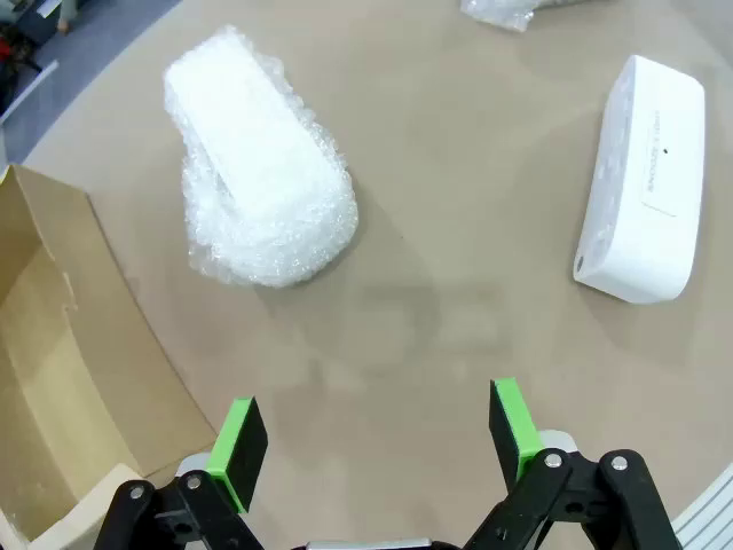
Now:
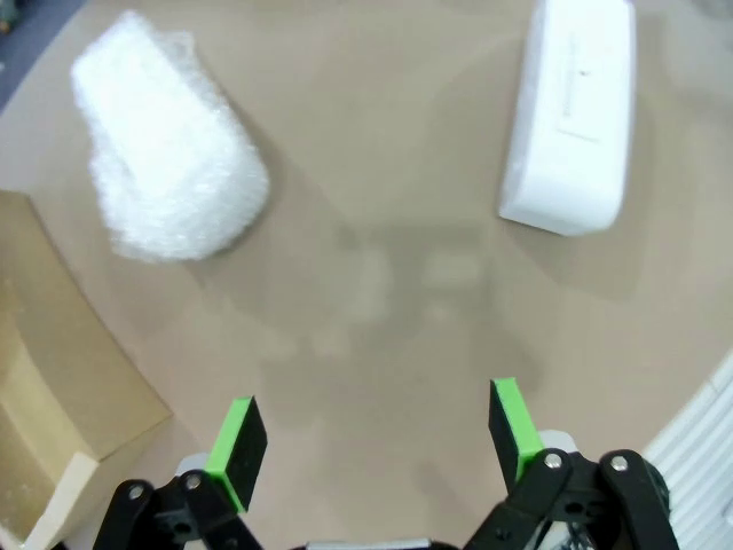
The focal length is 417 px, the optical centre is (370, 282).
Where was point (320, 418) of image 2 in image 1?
[373, 460]
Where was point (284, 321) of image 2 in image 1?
[351, 360]
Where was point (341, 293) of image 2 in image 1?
[413, 339]
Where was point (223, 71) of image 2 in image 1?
[314, 104]
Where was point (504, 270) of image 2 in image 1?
[570, 332]
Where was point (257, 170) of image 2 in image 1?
[353, 207]
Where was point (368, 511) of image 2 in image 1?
out of view
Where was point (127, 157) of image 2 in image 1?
[225, 172]
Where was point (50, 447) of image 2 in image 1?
[73, 450]
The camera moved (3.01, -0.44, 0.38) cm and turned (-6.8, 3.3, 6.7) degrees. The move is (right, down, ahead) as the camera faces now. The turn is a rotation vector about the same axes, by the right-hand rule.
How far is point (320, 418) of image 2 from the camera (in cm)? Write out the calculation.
Match in image 1: (373, 460)
Lens distortion: too large to triangulate
Depth ≈ 25.1 cm
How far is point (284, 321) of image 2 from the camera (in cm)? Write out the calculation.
Match in image 1: (351, 360)
Lens distortion: small
Without the rotation = (351, 360) rotated by (6.8, -3.3, -6.7) degrees = (334, 313)
Parallax in x = 334 − 284 = 50 px
Pixels from centre = 334 − 370 = -36 px
Depth = (focal length × move right − pixels from centre × move ahead) ÷ parallax = (417 × 3.01 − (-36) × 0.38) ÷ 50 = (1255.17 − (-13.68)) ÷ 50 = 1268.85 ÷ 50 = 25.4 cm
